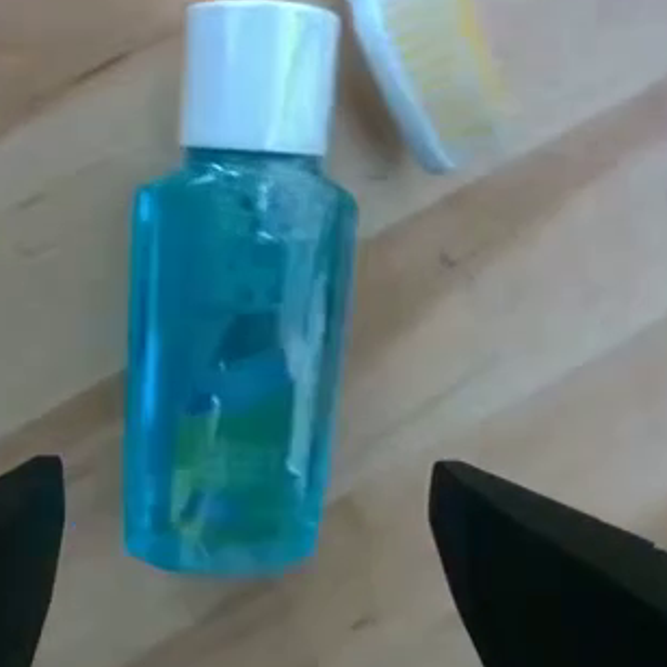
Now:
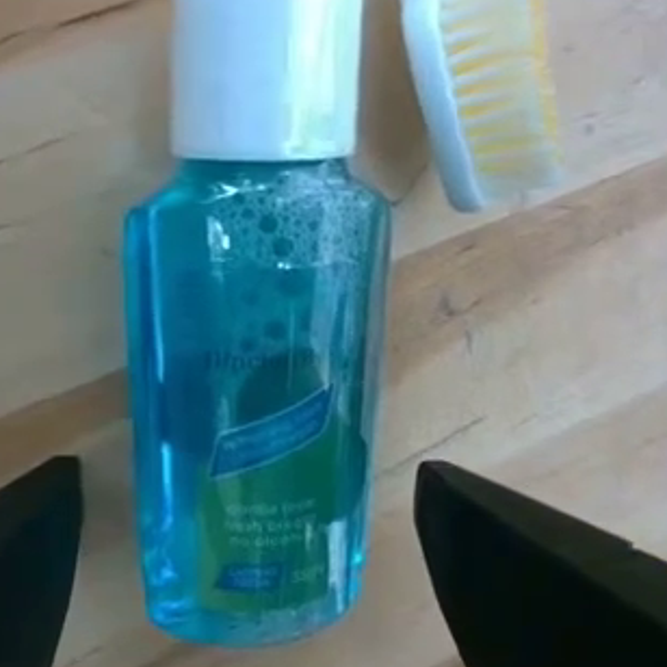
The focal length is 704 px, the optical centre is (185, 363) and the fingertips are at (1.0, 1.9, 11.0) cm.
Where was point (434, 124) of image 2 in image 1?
[394, 104]
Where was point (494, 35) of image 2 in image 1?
[432, 21]
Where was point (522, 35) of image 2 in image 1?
[457, 17]
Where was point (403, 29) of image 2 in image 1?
[356, 28]
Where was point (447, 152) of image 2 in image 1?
[411, 126]
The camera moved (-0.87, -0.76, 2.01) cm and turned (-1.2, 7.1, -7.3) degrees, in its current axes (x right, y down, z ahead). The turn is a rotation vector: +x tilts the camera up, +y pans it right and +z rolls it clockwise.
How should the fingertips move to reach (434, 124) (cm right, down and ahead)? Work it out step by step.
In image 1: (394, 104)
Lens distortion: small
Without the rotation = (394, 104) rotated by (1.2, -7.1, 7.3) degrees = (334, 118)
Disparity in x = 334 - 434 = -100 px
Pixels from centre = 334 - 185 = 149 px
Depth = (focal length * move right - pixels from centre * move ahead) / disparity = (704 * (-0.87) - 149 * 2.01) / (-100) = (-612.48 - 299.49) / (-100) = -911.97 / (-100) = 9.1 cm
Right of the camera = (x - centre x) * depth / focal length = (434 - 185) * 9.1 / 704 = 3.2 cm
Down from the camera = (y - centre y) * depth / focal length = (124 - 363) * 9.1 / 704 = -3.1 cm
From the fingertips = (right, down, depth) - fingertips = (3.2, -3.1, 9.1) - (1.0, 1.9, 11.0) = (2.2, -5.0, -1.9) cm
If I closed now, would that point be between the fingertips? no
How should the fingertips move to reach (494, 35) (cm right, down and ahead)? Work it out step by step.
In image 1: (432, 21)
Lens distortion: small
Without the rotation = (432, 21) rotated by (1.2, -7.1, 7.3) degrees = (380, 44)
Disparity in x = 380 - 494 = -114 px
Pixels from centre = 380 - 185 = 195 px
Depth = (focal length * move right - pixels from centre * move ahead) / disparity = (704 * (-0.87) - 195 * 2.01) / (-114) = (-612.48 - 391.95) / (-114) = -1004.43 / (-114) = 8.8 cm
Right of the camera = (x - centre x) * depth / focal length = (494 - 185) * 8.8 / 704 = 3.9 cm
Down from the camera = (y - centre y) * depth / focal length = (35 - 363) * 8.8 / 704 = -4.1 cm
From the fingertips = (right, down, depth) - fingertips = (3.9, -4.1, 8.8) - (1.0, 1.9, 11.0) = (2.9, -6.0, -2.2) cm
If I closed now, would that point be between the fingertips? no
